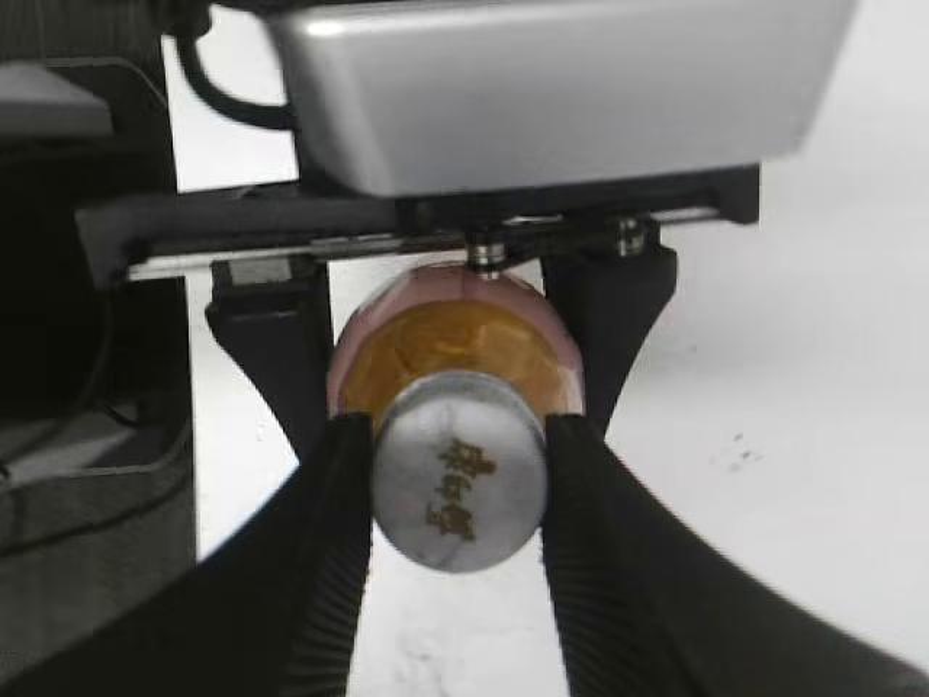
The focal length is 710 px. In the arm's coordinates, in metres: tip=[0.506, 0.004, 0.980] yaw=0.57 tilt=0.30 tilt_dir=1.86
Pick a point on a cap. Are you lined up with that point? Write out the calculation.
Cap: at (459, 485)
Spot straight below the gripper: (460, 470)
Error right in the image ≈ -0.001 m
Error up in the image ≈ -0.001 m
Image right, in the arm's axes = (cos(yaw), sin(yaw)) = (cos(0.57), sin(0.57)) = (0.842, 0.540)
Image up, in the arm's axes = (-sin(yaw), cos(yaw)) = (-0.540, 0.842)
Move = error right × image right + error up × image up = -0.001 × (0.842, 0.540) + (-0.001) × (-0.540, 0.842) = (0.000, -0.001) m
New position = tip + move = (0.506, 0.004) + (0.000, -0.001) = (0.506, 0.003) m
Distance to move = √(0.000² + (-0.001)²) = 0.001 m
Lined up (within 0.02 m)? 0.001 < 0.02, so yes
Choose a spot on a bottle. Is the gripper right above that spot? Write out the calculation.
Bottle: at (456, 359)
Spot straight below the gripper: (460, 470)
Error right in the image ≈ 0.001 m
Error up in the image ≈ 0.015 m
Image right, in the arm's axes = (cos(yaw), sin(yaw)) = (cos(0.57), sin(0.57)) = (0.842, 0.540)
Image up, in the arm's axes = (-sin(yaw), cos(yaw)) = (-0.540, 0.842)
Move = error right × image right + error up × image up = 0.001 × (0.842, 0.540) + 0.015 × (-0.540, 0.842) = (-0.007, 0.013) m
New position = tip + move = (0.506, 0.004) + (-0.007, 0.013) = (0.499, 0.017) m
Distance to move = √((-0.007)² + 0.013²) = 0.015 m
Lined up (within 0.02 m)? 0.015 < 0.02, so yes
